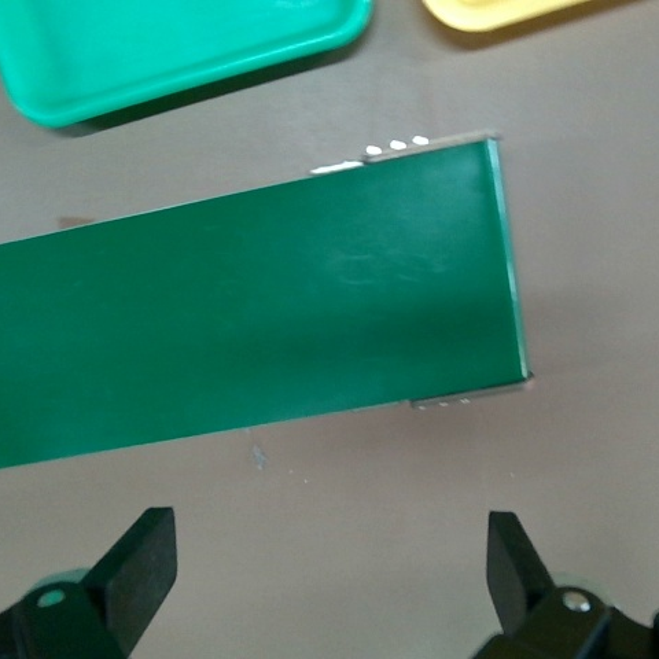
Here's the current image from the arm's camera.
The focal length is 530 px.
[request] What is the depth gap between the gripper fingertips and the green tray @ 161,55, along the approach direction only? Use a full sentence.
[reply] Ignoring sideways offset, the green tray @ 161,55 is ahead of the fingertips along the gripper's axis by 23.4 centimeters.
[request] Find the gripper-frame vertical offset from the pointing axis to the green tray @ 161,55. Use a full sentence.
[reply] The TCP, moving up or down in the gripper's own frame to center on the green tray @ 161,55, needs to go 22.8 centimeters up.
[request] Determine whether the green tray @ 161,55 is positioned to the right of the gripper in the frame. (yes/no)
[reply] no
